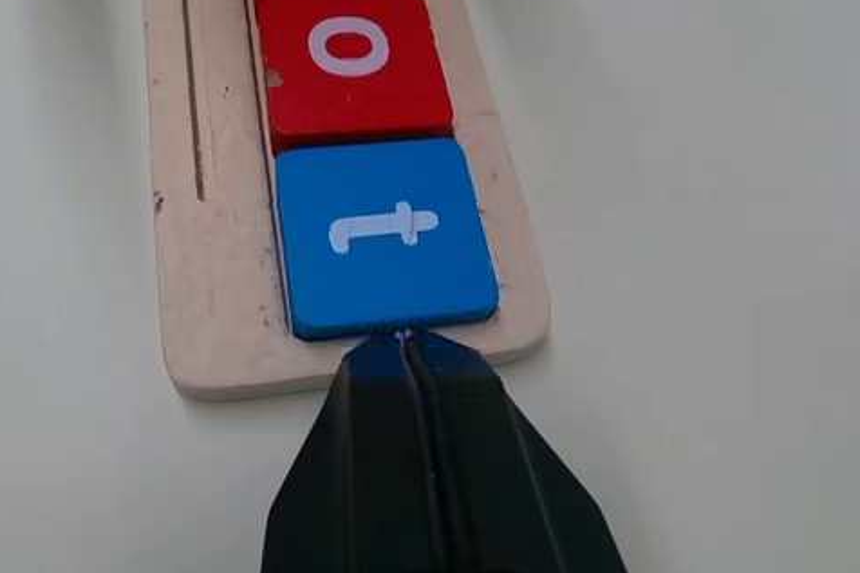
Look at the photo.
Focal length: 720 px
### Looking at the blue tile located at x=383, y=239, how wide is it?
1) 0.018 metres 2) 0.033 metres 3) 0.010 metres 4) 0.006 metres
2

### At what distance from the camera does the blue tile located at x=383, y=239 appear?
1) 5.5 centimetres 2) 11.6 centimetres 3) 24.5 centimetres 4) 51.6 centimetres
2

